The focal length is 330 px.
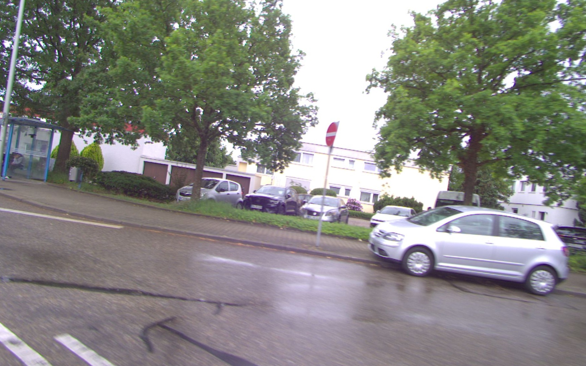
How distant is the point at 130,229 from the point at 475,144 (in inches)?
462

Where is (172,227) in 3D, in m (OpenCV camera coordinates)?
(-2.88, 1.02, 8.02)

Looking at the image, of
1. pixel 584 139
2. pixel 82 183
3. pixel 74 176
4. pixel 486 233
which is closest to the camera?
pixel 486 233

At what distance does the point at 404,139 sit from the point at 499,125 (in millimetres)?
2631

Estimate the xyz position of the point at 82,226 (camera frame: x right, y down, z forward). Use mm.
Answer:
(-4498, 899, 7158)

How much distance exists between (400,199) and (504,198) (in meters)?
17.3

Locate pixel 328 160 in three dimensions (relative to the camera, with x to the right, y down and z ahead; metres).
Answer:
(3.46, -2.08, 32.44)

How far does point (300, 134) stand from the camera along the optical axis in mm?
13391

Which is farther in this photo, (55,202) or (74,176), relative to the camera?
(74,176)

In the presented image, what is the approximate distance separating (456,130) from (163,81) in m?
10.8

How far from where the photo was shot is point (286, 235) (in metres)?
9.25

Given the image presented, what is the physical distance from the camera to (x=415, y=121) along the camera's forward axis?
10387 millimetres

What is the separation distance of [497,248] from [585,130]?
15.3ft

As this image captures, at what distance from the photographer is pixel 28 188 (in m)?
11.6

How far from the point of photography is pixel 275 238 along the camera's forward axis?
8.52 meters

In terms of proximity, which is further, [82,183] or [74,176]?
[82,183]

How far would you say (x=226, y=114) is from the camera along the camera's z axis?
8377 millimetres

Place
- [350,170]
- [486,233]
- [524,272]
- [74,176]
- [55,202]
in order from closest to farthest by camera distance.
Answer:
[524,272] < [486,233] < [55,202] < [74,176] < [350,170]

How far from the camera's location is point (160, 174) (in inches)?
1289

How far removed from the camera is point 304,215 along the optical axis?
12057 millimetres

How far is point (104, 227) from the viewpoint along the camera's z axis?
24.1 feet

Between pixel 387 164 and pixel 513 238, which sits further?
pixel 387 164

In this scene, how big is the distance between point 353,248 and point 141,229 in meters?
5.28
